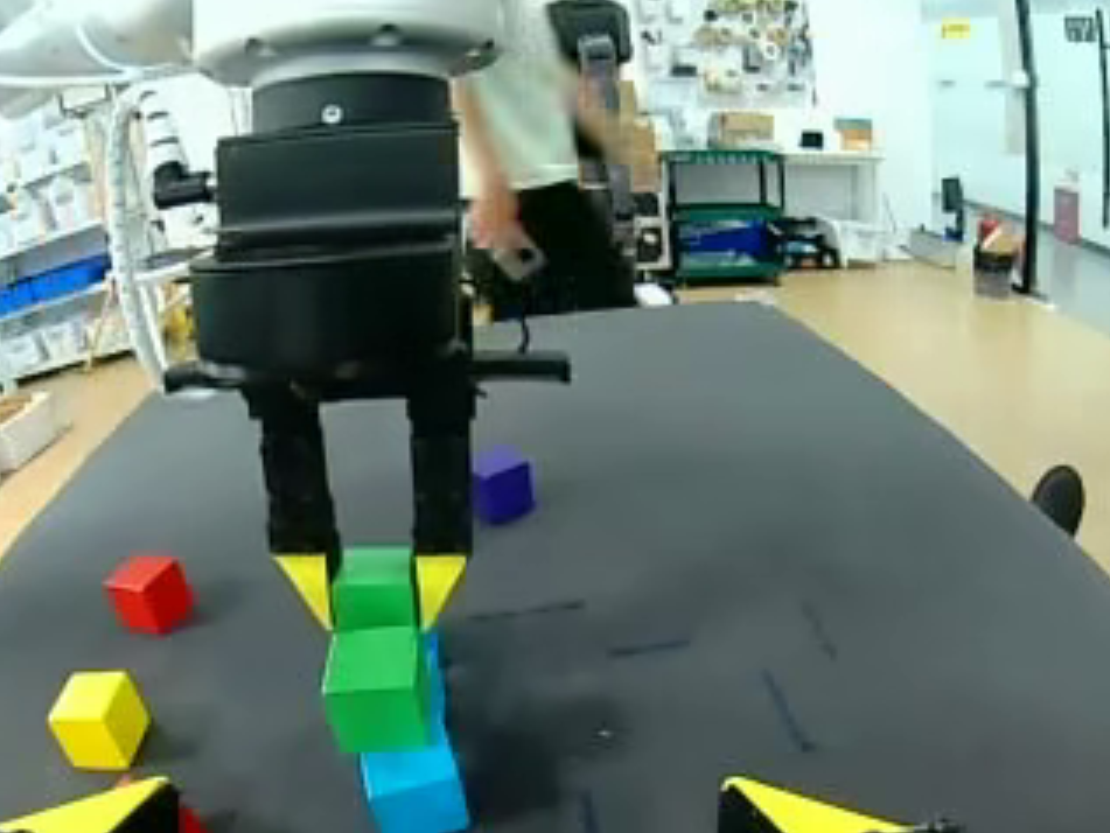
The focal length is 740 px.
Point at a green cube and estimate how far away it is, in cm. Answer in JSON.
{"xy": [376, 670], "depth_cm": 22.8}
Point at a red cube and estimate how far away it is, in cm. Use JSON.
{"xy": [152, 600], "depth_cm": 35.0}
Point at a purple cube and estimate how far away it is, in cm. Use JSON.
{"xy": [502, 470], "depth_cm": 40.1}
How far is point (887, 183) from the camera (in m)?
4.04
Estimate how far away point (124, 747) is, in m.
0.28
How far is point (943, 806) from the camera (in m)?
0.21
